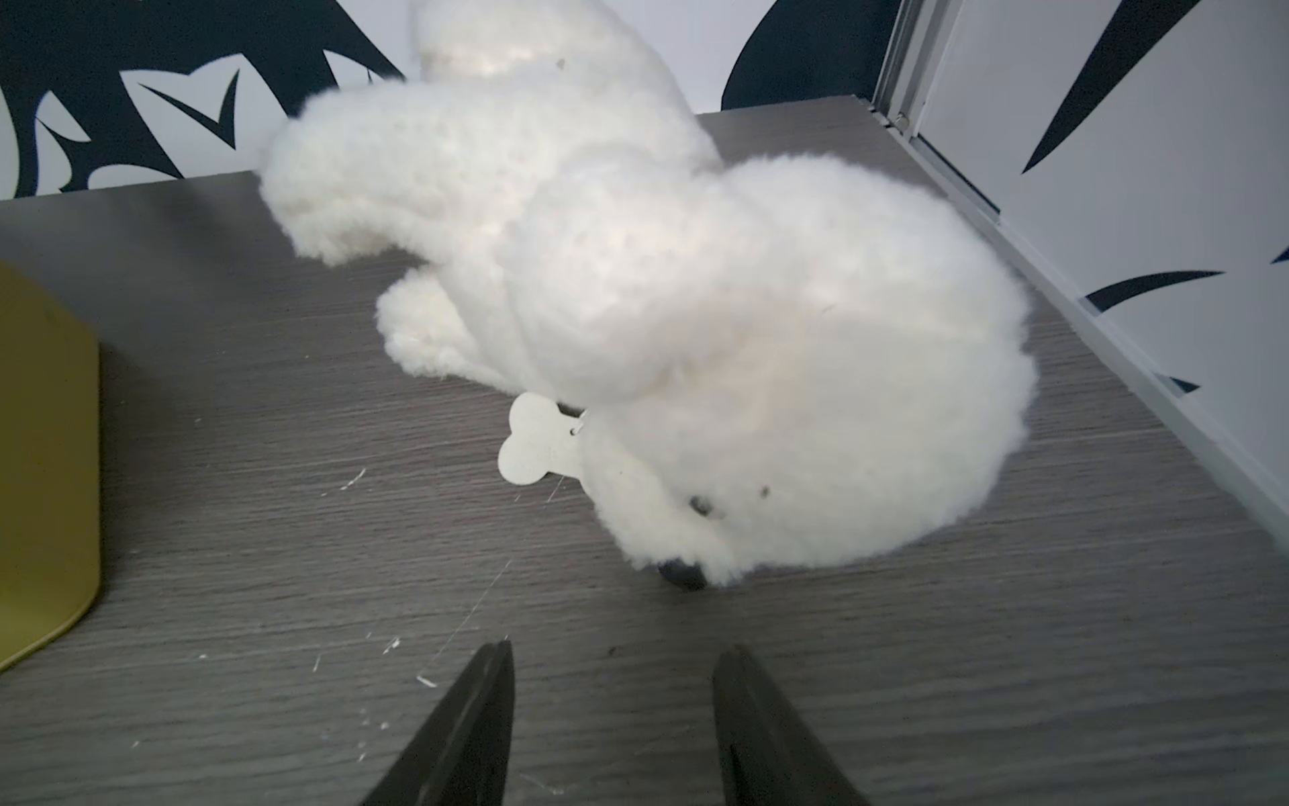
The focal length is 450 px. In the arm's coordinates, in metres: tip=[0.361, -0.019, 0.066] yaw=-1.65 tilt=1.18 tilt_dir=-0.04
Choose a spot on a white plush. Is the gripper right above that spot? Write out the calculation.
White plush: at (772, 317)
Where the gripper would land: (645, 713)
Gap right in the picture ≈ 0.033 m
Gap up in the picture ≈ 0.042 m
Picture right, in the arm's axes = (cos(yaw), sin(yaw)) = (cos(-1.65), sin(-1.65)) = (-0.079, -0.997)
Picture up, in the arm's axes = (-sin(yaw), cos(yaw)) = (0.997, -0.079)
Move = gap right × picture right + gap up × picture up = 0.033 × (-0.079, -0.997) + 0.042 × (0.997, -0.079) = (0.039, -0.036) m
New position = tip + move = (0.361, -0.019) + (0.039, -0.036) = (0.400, -0.055) m
Distance to move = √(0.039² + (-0.036)²) = 0.053 m
Lined up (within 0.02 m)? 0.053 ≥ 0.02, so no
